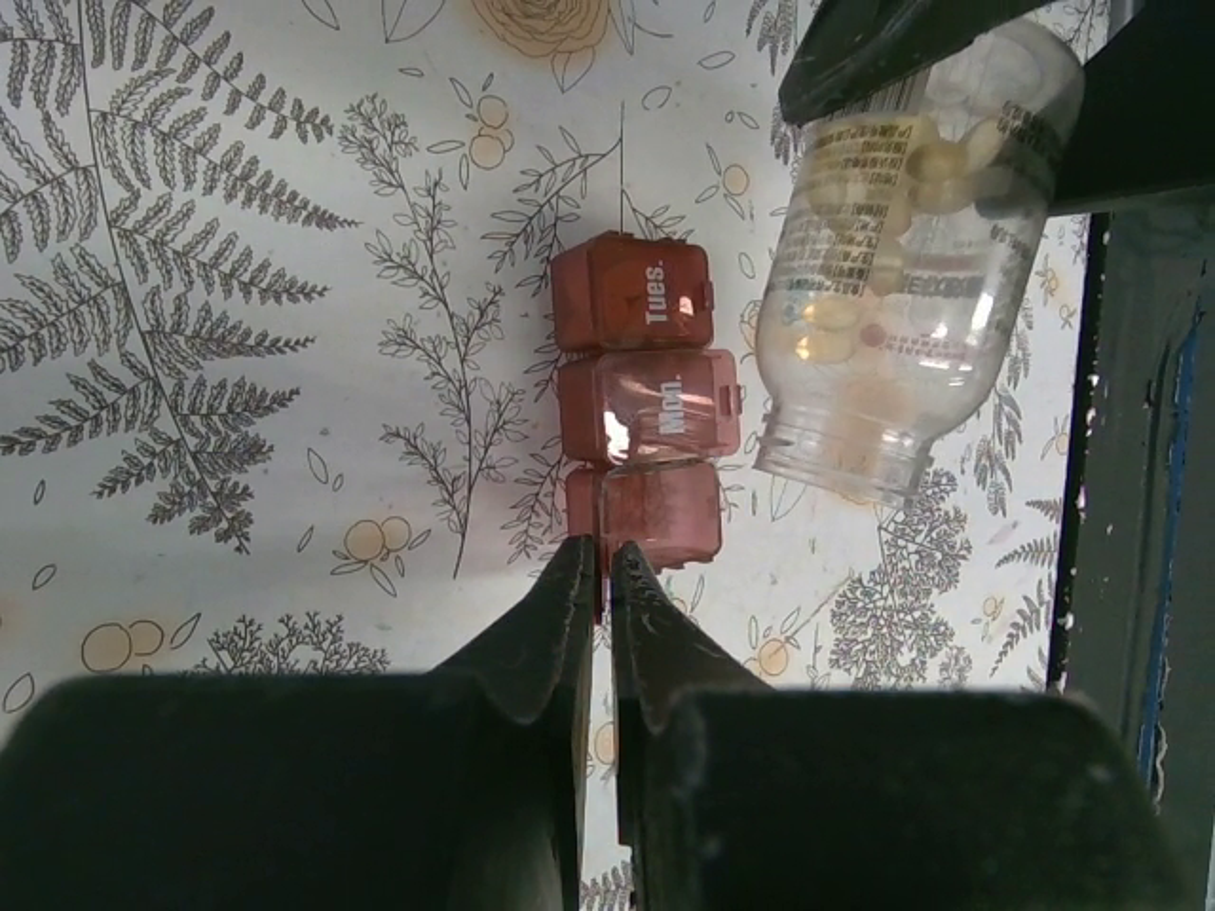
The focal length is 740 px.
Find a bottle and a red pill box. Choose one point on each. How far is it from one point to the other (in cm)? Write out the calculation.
Bottle: pixel (921, 194), depth ≈ 13.5 cm
Red pill box: pixel (631, 293), depth ≈ 17.7 cm
Offset across the image ≈ 5.3 cm
Depth offset = 17.7 - 13.5 = 4.2 cm
Distance = √(offset across the image² + depth offset²) = √(5.3² + 4.2²) = 6.8 cm
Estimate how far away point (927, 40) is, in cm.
11.4
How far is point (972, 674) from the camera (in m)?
0.283
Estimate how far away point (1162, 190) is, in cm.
13.6
